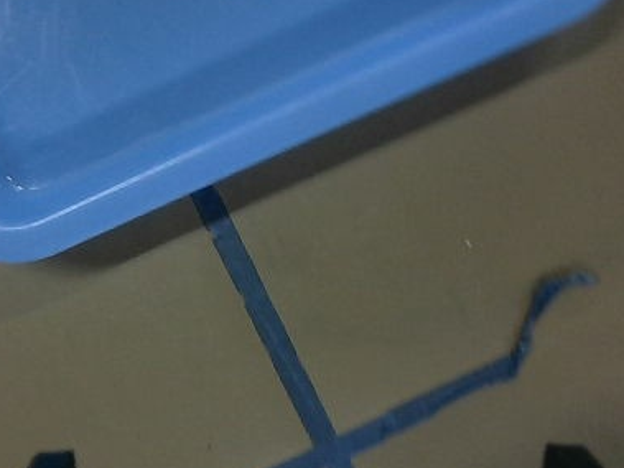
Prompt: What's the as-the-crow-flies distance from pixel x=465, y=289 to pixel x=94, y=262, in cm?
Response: About 14.3 cm.

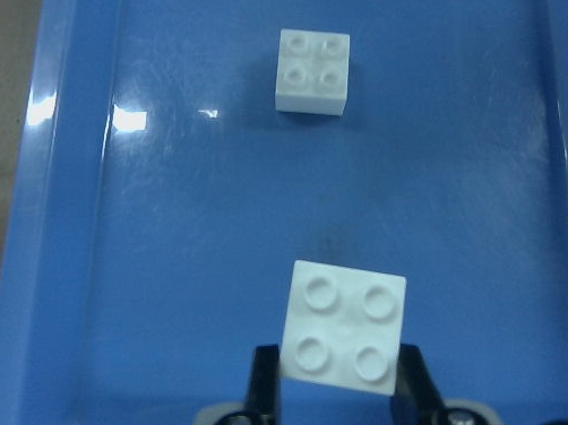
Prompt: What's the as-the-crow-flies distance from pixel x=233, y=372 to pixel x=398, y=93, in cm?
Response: About 14.9 cm.

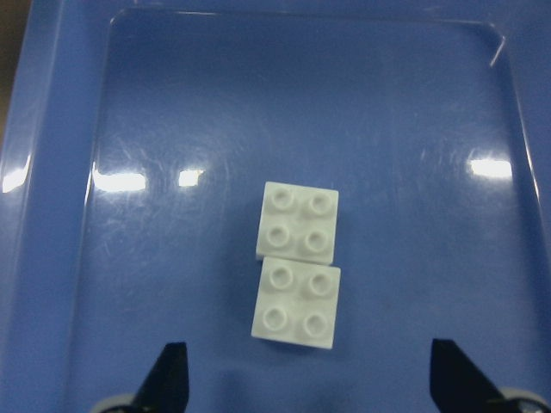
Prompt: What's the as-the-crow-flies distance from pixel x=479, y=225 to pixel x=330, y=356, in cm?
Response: About 9.5 cm.

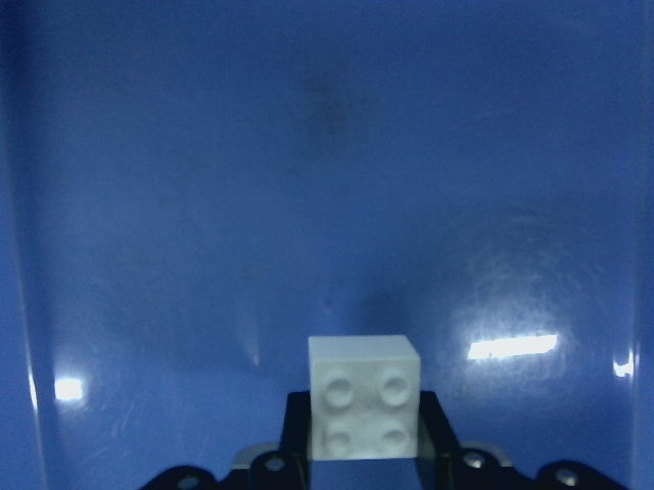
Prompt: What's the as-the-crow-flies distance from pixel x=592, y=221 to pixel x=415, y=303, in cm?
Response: About 6.6 cm.

